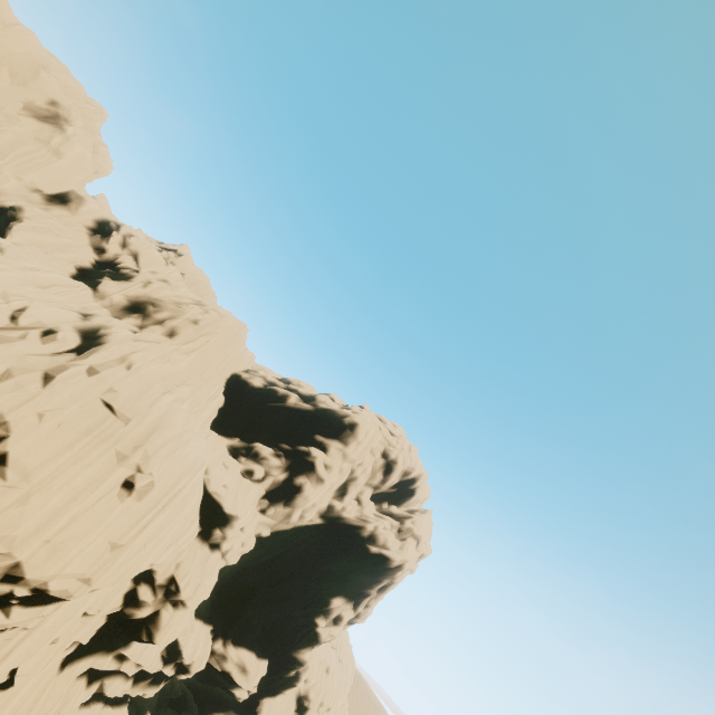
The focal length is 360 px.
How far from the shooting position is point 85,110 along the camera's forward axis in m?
39.4

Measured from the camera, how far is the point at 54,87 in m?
27.5

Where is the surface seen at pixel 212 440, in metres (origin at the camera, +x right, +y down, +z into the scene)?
(-12.23, 7.04, 30.22)

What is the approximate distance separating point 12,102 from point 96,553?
32.6m

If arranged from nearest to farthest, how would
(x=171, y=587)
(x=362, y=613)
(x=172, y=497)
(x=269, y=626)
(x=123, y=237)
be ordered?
(x=172, y=497), (x=171, y=587), (x=123, y=237), (x=269, y=626), (x=362, y=613)

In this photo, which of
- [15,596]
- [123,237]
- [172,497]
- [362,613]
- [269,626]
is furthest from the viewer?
[362,613]

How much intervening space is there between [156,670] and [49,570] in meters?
22.1

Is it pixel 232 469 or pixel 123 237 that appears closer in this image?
pixel 232 469

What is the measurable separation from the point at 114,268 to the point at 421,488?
4172 centimetres

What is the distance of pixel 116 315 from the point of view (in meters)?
27.2

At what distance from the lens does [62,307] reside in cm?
2322

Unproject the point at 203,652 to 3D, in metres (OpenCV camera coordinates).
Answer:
(-14.15, 27.22, 32.94)

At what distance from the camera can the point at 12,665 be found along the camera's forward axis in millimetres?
16203

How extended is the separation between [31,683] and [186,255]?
46344 millimetres

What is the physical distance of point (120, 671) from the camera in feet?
91.7

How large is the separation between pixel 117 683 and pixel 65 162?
45298mm

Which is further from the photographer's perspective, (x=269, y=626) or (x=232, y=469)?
(x=269, y=626)

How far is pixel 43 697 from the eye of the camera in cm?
2069

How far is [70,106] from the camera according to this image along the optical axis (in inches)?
1141

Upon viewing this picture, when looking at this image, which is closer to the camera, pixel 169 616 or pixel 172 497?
pixel 172 497

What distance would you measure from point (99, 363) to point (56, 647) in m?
15.6

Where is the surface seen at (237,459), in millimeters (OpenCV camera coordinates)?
(-10661, 9074, 31734)

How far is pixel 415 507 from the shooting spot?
47062mm
